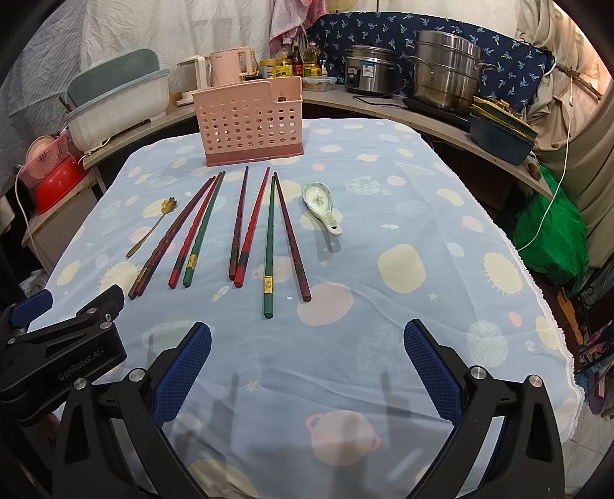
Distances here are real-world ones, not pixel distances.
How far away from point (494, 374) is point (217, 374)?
0.223 meters

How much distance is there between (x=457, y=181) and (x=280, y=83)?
368 mm

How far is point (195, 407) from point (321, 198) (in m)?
0.269

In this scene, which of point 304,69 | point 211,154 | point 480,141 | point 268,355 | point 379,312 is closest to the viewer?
point 268,355

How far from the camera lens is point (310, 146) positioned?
42.8cm

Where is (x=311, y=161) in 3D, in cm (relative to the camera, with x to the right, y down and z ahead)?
(0.4, -16.6, 38.4)

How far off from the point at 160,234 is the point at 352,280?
246 millimetres

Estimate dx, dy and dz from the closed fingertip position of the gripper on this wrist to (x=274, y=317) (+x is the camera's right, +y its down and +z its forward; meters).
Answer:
(-0.029, 0.012, 0.063)

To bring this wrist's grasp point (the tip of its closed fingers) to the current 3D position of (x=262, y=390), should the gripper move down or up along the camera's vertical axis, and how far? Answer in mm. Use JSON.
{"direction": "down", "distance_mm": 57}

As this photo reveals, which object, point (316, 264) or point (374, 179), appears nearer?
point (316, 264)

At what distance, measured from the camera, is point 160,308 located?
0.195 meters

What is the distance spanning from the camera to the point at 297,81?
343 millimetres

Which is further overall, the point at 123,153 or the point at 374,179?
the point at 123,153

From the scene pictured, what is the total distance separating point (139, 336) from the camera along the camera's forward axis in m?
0.172

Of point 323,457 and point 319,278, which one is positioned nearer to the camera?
point 323,457

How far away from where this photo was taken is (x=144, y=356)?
0.159 meters

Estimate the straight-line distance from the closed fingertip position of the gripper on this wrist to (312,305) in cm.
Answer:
6.8

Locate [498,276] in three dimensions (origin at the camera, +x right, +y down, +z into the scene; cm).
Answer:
(21.1, 2.1, 20.3)

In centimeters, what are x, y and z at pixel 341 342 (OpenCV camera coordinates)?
(2.5, 6.4, 17.2)

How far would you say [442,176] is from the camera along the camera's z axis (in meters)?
0.354

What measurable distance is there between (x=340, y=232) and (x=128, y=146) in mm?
718

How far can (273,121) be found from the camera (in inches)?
13.77

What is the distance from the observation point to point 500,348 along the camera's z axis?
14.8 centimetres

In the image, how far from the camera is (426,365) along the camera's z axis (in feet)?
0.276

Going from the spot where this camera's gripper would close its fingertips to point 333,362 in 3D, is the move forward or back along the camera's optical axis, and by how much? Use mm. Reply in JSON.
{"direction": "forward", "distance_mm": 32}

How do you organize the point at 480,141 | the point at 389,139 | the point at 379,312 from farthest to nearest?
the point at 480,141, the point at 389,139, the point at 379,312

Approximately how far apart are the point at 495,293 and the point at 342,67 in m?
1.539
